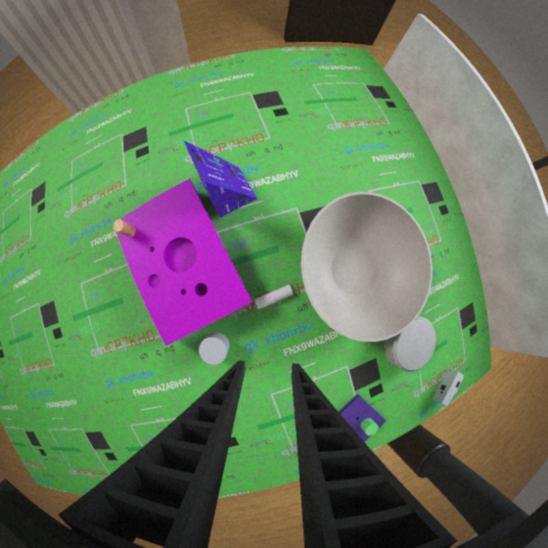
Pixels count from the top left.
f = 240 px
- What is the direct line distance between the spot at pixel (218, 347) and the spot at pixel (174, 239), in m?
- roughly 0.14 m
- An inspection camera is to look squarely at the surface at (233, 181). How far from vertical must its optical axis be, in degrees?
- roughly 63 deg
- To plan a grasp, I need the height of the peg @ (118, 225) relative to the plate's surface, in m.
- roughly 0.03 m
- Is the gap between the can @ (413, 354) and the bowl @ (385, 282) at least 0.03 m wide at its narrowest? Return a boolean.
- false
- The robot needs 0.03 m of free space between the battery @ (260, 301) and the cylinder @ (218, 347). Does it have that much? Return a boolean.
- true
